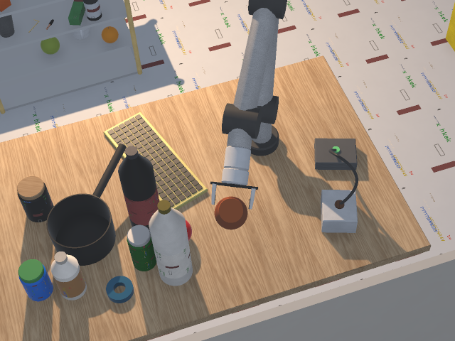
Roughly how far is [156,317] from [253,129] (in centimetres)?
53.4

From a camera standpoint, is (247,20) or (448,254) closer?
(448,254)

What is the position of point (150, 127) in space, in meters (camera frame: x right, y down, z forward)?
(-0.229, -0.128, 2.342)

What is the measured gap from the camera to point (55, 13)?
126.60 inches

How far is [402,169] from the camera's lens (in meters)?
3.11

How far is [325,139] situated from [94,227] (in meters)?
0.70

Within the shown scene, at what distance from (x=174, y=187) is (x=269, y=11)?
56.5cm

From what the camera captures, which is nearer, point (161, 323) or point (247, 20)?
point (161, 323)

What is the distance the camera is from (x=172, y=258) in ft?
6.33

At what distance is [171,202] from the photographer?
217.9 centimetres

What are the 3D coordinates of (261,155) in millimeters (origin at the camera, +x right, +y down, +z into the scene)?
(98, -42, 2280)

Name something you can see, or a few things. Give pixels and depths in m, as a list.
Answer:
- jar (35, 198): 2.088 m

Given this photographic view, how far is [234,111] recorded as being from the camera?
1.97 meters

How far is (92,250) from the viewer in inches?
80.34

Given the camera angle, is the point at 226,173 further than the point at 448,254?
Yes

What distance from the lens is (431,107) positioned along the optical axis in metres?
3.29

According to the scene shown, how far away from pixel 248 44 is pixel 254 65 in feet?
0.19

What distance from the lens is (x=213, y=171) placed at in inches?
88.91
